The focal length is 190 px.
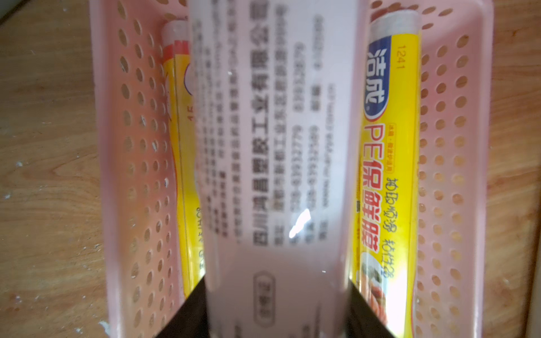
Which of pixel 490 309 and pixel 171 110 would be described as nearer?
pixel 171 110

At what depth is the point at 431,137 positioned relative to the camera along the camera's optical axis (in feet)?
0.565

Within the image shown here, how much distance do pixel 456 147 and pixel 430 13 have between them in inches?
4.00

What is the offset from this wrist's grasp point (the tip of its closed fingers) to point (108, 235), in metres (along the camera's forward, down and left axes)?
(0.009, -0.013, 0.091)

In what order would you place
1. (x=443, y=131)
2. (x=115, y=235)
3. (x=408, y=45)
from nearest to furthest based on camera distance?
(x=115, y=235), (x=408, y=45), (x=443, y=131)

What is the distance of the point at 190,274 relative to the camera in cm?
15.2

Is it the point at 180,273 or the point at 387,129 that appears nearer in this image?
the point at 387,129

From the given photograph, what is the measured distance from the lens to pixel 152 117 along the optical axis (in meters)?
0.138

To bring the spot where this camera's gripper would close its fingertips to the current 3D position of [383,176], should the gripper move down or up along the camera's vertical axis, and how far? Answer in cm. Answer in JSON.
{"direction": "up", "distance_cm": 4.2}

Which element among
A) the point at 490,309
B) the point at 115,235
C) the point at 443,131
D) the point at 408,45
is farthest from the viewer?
the point at 490,309

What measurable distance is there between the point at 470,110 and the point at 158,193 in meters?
0.249

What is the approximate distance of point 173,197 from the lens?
0.163m

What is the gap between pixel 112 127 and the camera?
0.104 meters

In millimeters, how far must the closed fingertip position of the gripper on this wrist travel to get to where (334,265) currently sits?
50

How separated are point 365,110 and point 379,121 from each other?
15 mm

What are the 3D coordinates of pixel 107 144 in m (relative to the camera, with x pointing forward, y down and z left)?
(0.102, -0.010, 0.089)

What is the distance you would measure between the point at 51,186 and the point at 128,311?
141 millimetres

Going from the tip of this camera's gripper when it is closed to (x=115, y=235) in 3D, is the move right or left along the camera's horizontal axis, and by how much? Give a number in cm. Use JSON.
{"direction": "left", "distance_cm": 8.7}

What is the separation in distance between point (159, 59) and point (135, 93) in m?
0.041

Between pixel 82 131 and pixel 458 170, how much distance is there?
327 mm

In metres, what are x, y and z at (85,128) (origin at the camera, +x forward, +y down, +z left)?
(0.170, -0.030, 0.169)

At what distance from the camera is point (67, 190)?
170 mm

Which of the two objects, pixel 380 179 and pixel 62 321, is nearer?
pixel 380 179

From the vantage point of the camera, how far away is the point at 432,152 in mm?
172

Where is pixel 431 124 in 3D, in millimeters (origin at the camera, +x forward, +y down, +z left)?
(172, -34, -144)

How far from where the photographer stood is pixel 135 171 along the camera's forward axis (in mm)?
121

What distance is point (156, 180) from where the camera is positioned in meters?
0.142
